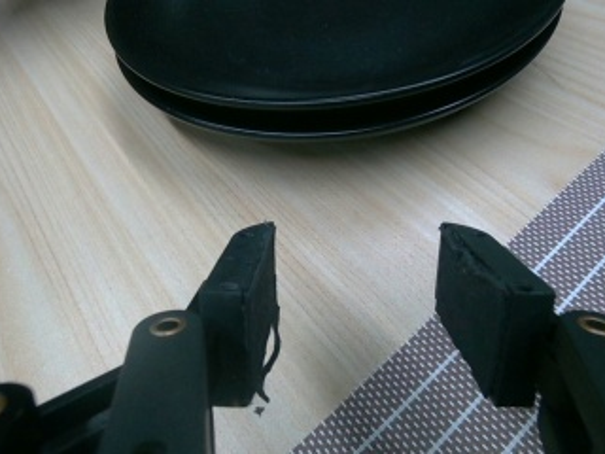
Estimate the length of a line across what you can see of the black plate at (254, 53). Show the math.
Actual span ≈ 14.9 cm
Edges: (118, 54), (513, 54)
Span in the image = 513 - 118 = 395 px
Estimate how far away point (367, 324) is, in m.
0.130
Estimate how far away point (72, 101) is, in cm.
21.3
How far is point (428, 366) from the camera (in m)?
0.121
